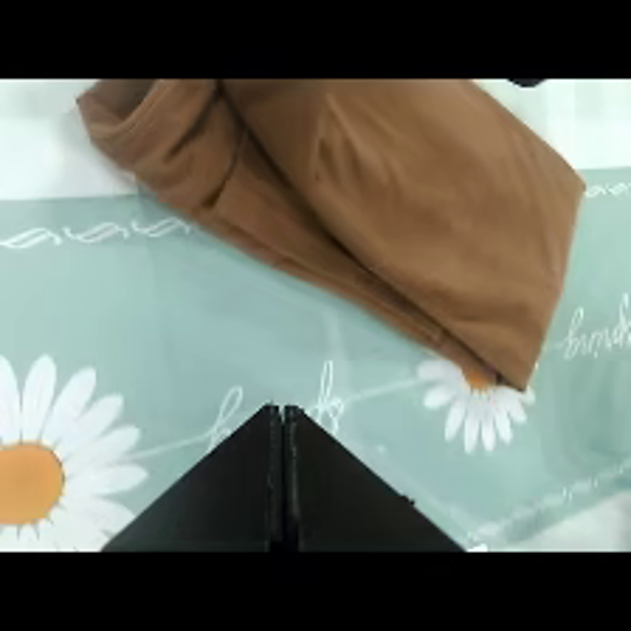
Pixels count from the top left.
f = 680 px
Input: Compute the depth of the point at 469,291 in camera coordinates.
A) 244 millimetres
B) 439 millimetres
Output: B
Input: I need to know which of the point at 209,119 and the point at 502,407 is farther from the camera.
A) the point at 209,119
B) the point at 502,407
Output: B
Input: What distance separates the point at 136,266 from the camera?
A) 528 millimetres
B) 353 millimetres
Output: B
